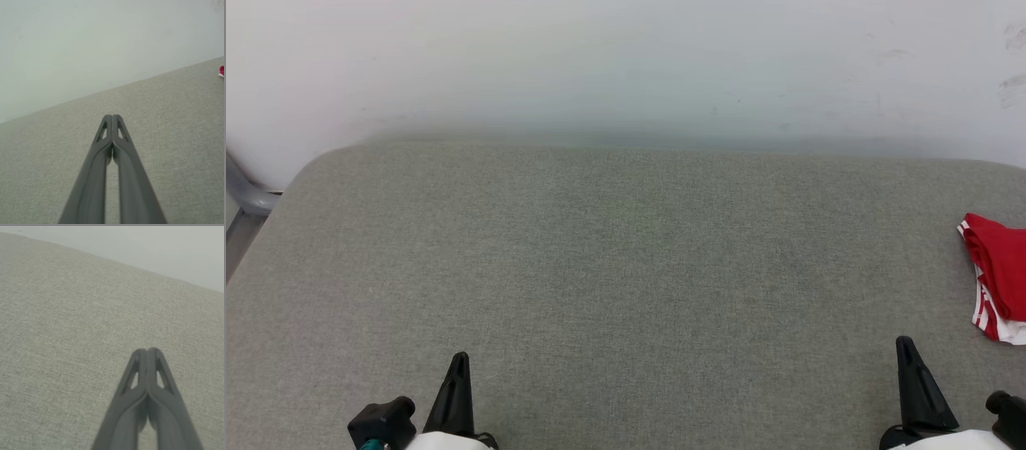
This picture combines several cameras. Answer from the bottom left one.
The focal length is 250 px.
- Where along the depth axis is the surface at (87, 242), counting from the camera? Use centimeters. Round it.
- 66 centimeters
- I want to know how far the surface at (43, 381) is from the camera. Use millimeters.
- 226 millimeters
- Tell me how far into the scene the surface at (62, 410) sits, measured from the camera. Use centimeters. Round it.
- 21 centimeters
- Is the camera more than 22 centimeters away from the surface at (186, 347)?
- Yes
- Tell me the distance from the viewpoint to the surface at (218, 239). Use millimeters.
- 567 millimeters
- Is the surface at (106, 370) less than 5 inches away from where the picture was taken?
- No
